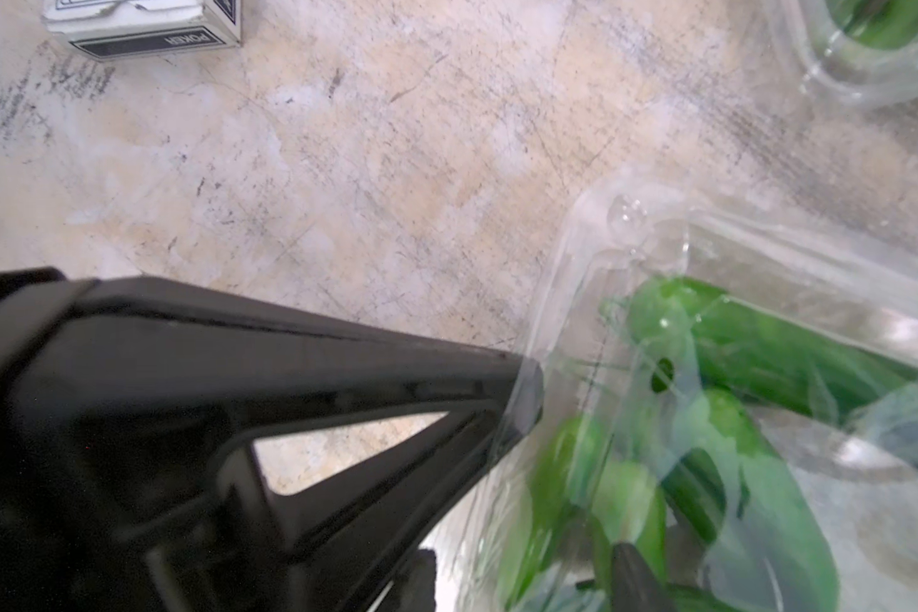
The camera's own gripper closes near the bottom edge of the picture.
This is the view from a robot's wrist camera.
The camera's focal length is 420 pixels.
the small box seen at (117, 18) or the container seen at (917, 539) closer to end-of-arm tool ... container
